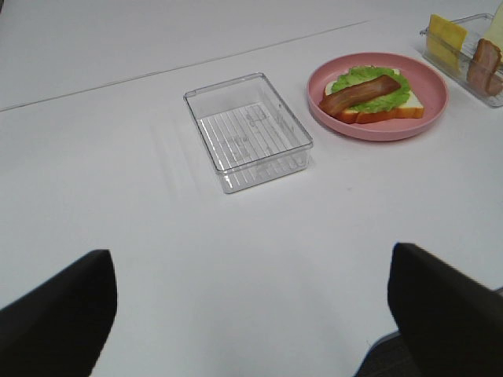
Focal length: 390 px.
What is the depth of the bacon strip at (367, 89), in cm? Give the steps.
Physical size ≈ 12.5 cm
Edge pixels: (321, 109), (394, 79)
Size in the image = √((394 − 321)² + (109 − 79)²) = 79 px
Distance = focal length × physical size ÷ size in the image = 390 × 12.5 ÷ 79 = 61.7 cm
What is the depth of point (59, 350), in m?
0.09
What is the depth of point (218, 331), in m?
0.39
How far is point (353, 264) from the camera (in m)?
0.43
